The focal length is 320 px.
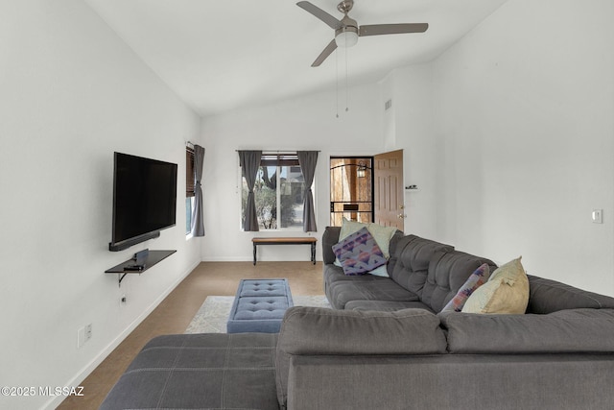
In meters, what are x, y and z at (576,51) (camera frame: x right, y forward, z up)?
(2.32, 2.74, 1.32)

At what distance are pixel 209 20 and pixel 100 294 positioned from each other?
2371 mm

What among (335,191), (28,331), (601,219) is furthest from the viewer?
(335,191)

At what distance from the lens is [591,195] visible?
2.65m

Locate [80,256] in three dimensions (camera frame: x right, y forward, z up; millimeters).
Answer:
(-1571, 2209, -359)

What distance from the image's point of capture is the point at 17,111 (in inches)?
65.3

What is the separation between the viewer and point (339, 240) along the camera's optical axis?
3.60 m

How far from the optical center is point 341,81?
5422 mm

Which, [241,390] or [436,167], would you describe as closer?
[241,390]

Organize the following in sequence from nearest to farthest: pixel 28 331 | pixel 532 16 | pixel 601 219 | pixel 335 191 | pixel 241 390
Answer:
pixel 241 390 < pixel 28 331 < pixel 601 219 < pixel 532 16 < pixel 335 191

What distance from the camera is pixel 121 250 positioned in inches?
100

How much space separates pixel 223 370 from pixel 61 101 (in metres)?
1.91

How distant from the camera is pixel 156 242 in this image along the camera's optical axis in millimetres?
3648

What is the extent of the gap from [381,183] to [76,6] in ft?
15.3

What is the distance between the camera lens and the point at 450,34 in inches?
164

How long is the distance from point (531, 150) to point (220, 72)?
11.7ft

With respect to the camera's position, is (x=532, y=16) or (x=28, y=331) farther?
(x=532, y=16)

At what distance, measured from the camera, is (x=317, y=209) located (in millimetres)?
5988

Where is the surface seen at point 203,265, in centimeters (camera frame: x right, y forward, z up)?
(-181, 558, -106)

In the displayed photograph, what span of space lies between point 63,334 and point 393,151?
4.68 metres

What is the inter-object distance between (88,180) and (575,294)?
2.92 meters

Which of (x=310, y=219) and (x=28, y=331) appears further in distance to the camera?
(x=310, y=219)

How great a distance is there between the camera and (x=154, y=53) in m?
3.12
